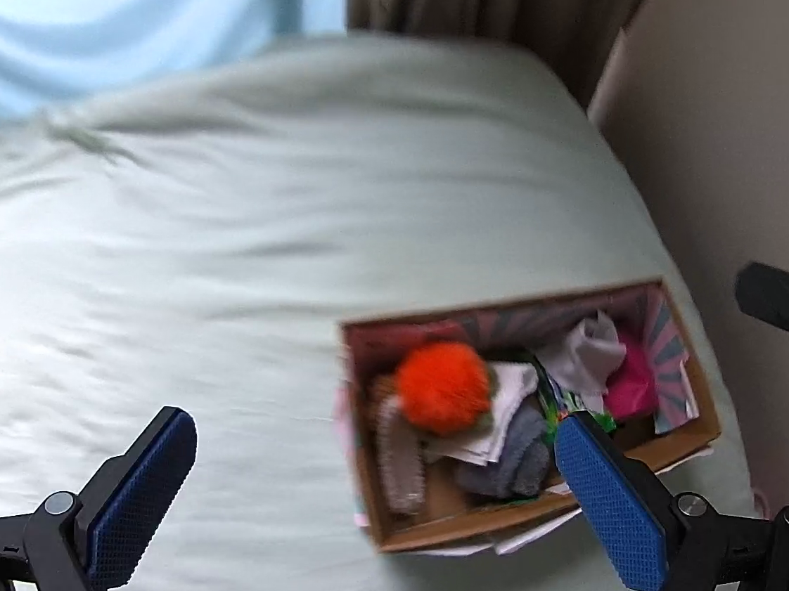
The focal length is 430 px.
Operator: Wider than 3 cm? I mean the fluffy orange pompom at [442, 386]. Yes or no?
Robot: Yes.
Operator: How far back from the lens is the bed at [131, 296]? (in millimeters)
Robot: Roughly 436 mm.
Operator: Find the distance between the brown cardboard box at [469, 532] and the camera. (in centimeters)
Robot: Maybe 25.6 cm.
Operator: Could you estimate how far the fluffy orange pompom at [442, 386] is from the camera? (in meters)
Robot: That's 0.312 m.
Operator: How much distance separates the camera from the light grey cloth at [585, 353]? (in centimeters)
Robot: 35.2 cm or so.
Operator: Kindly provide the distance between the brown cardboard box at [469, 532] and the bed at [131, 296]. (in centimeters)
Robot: ~41.6 cm
